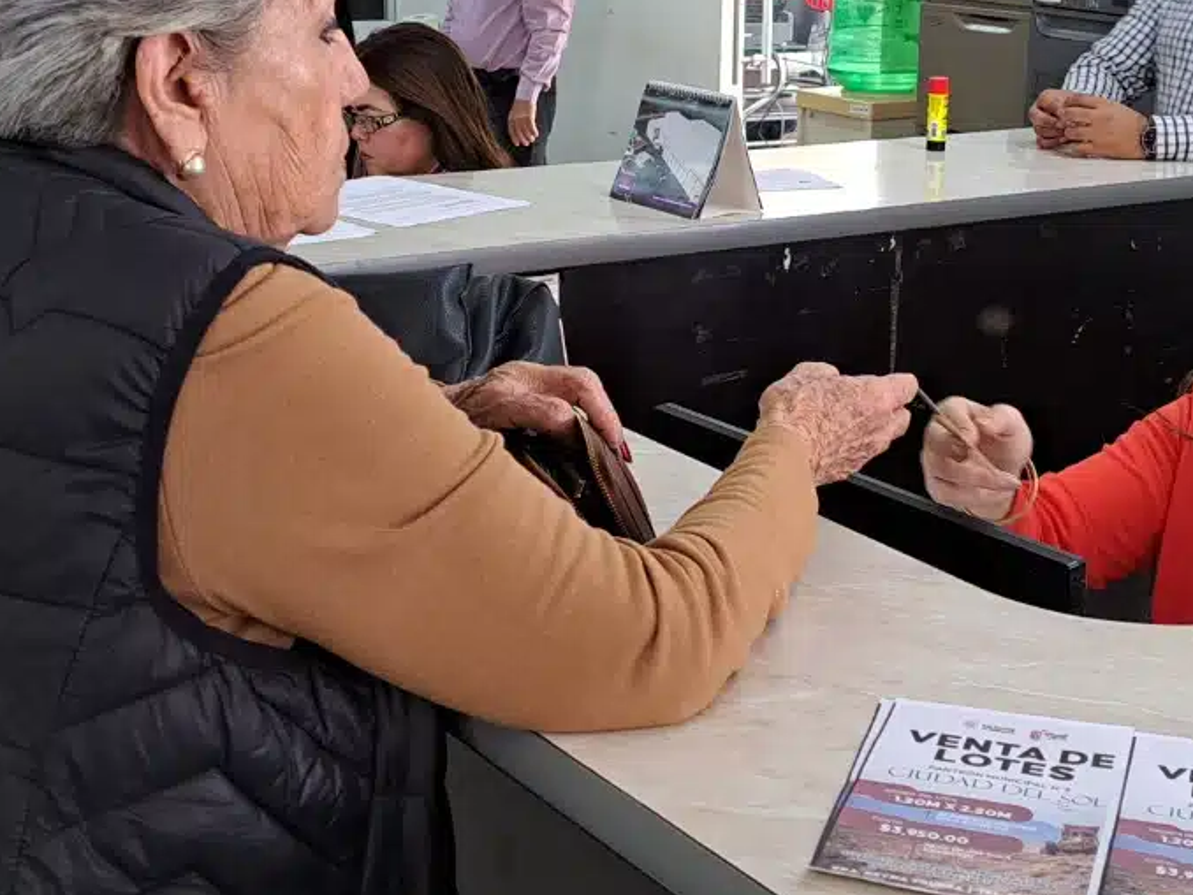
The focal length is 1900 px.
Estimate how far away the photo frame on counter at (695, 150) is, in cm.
296.5
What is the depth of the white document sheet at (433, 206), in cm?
292.4
